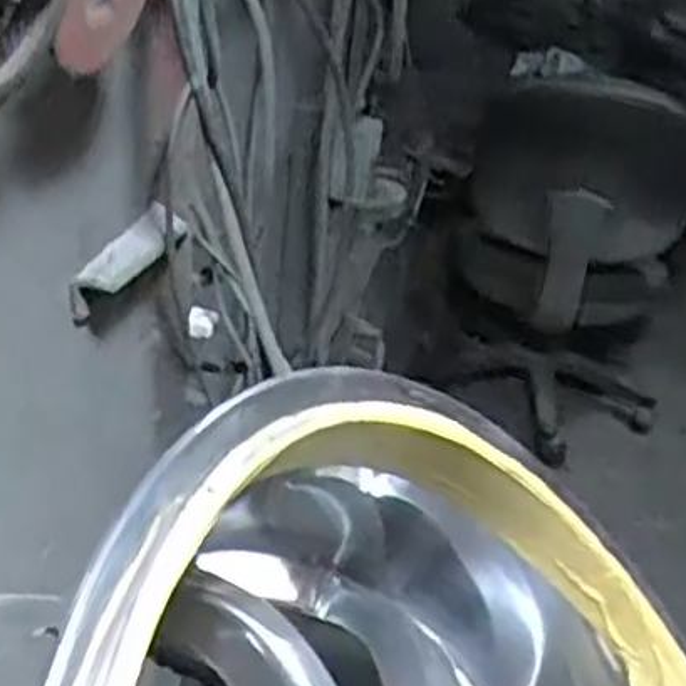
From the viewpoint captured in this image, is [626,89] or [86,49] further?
[626,89]

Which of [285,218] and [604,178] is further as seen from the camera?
[604,178]

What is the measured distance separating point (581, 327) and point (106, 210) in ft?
5.002

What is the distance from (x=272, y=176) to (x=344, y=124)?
108 mm

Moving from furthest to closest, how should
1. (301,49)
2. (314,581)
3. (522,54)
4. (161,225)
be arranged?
(522,54)
(301,49)
(161,225)
(314,581)

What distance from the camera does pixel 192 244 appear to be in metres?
0.815

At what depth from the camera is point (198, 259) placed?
2.725 ft

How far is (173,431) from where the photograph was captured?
34.47 inches

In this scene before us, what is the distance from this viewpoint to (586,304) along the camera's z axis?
205.8 cm

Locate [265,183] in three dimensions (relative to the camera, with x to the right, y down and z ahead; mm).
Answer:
(-87, -180, 1227)

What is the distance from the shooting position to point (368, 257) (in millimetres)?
1502

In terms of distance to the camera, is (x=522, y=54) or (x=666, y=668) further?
(x=522, y=54)

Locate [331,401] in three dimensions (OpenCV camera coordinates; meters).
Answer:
(-0.004, 0.021, 0.389)

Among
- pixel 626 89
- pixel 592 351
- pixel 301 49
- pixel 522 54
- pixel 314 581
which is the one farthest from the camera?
pixel 592 351

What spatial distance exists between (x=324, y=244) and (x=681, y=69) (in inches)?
36.42

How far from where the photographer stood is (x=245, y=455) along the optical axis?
0.326 metres

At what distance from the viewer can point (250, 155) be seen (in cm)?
118.3

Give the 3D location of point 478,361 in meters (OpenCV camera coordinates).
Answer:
(0.270, 0.037, 2.174)

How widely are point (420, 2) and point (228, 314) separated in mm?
1008

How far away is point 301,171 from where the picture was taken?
4.100 ft

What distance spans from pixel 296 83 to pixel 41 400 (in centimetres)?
61.2

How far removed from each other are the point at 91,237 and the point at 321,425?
15.32 inches

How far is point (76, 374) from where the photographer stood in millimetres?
732
